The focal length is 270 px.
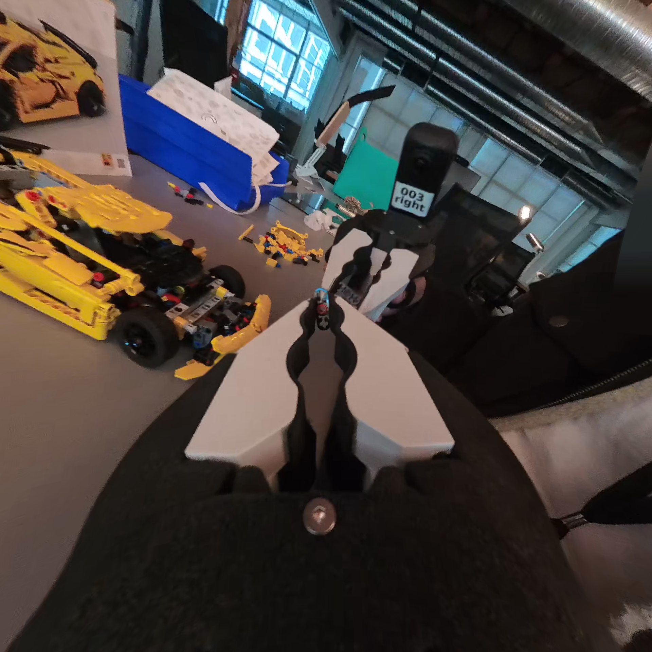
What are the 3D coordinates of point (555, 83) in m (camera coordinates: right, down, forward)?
(3.181, -3.374, 3.799)

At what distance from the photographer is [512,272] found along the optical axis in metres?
3.156

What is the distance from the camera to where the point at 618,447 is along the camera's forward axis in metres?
0.230

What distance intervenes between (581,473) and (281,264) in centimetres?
42.3

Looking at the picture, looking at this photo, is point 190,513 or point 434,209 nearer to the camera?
point 190,513

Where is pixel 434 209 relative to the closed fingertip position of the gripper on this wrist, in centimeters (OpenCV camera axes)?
(54.2, -56.6, 120.9)

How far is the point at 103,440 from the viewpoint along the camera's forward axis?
0.153 m

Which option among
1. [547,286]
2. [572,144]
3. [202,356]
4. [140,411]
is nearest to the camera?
[140,411]

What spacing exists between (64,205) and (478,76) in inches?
249.04

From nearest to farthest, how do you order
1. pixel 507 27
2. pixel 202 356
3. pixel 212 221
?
pixel 202 356, pixel 212 221, pixel 507 27

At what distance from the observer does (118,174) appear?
40.9 centimetres

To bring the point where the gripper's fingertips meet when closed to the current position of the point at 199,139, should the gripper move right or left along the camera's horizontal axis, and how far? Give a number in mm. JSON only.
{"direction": "left", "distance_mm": 218}

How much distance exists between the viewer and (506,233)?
1.105 metres

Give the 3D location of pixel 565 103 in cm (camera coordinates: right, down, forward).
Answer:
(337.5, -313.6, 385.4)

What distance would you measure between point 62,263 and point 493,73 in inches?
233.93

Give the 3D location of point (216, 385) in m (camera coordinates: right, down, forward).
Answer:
(-0.033, 0.018, 0.082)

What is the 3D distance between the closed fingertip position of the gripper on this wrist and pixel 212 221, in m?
0.377

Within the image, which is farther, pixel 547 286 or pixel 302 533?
pixel 547 286

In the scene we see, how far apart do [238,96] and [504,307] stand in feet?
16.328

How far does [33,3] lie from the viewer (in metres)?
0.271

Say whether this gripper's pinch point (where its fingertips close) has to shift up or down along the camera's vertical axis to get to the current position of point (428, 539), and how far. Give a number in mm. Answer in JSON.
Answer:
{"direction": "down", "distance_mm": 51}

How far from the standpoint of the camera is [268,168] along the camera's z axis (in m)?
0.599

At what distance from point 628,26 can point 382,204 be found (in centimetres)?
306.5

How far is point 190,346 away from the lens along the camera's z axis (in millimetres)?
231

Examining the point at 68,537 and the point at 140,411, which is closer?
the point at 68,537

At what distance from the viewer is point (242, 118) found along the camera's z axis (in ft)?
1.937

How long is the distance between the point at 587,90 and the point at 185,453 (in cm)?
589.1
